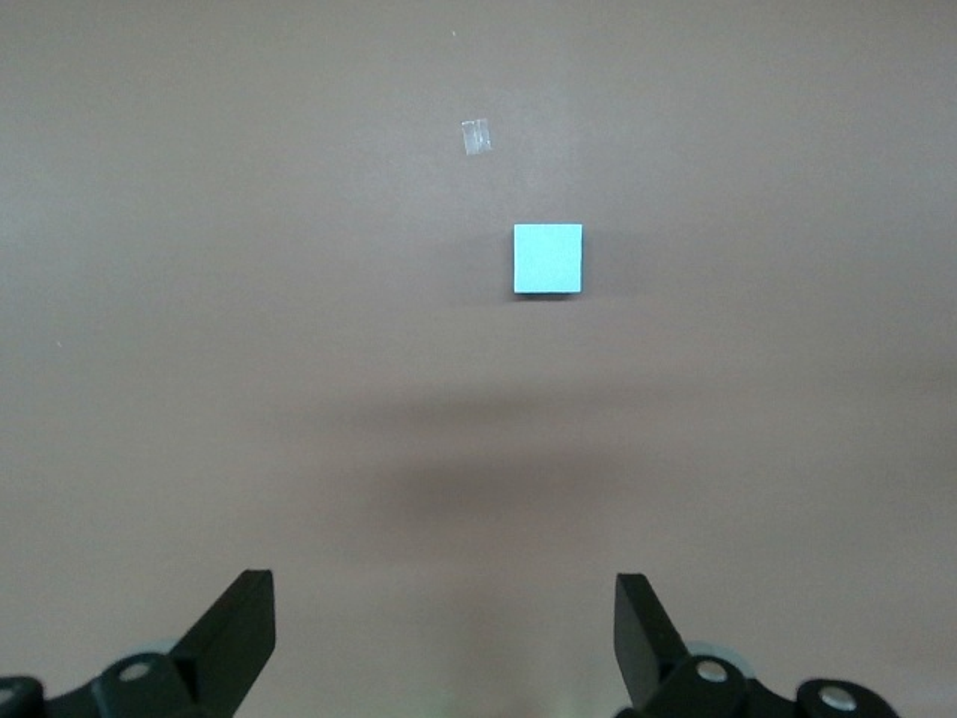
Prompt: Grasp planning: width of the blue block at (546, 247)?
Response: 59mm

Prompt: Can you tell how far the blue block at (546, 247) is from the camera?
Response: 524mm

